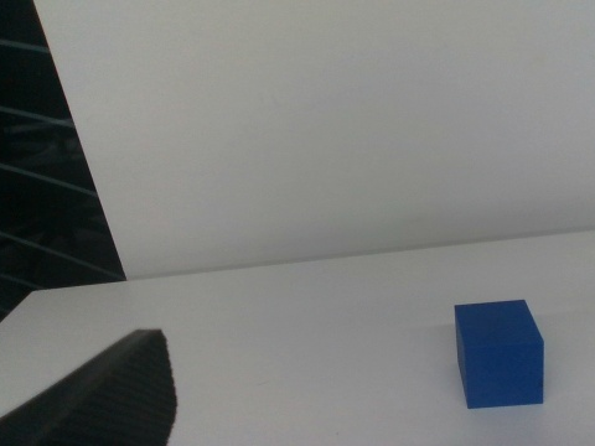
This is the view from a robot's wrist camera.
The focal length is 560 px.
Input: By how much should the gripper move forward to bring its tips level with the blue cube in millimeters? Roughly is fine.
Output: around 204 mm
Input: Lateral offset, tool tip to the blue cube in millimeters? Roughly is fine.
Output: right: 79 mm
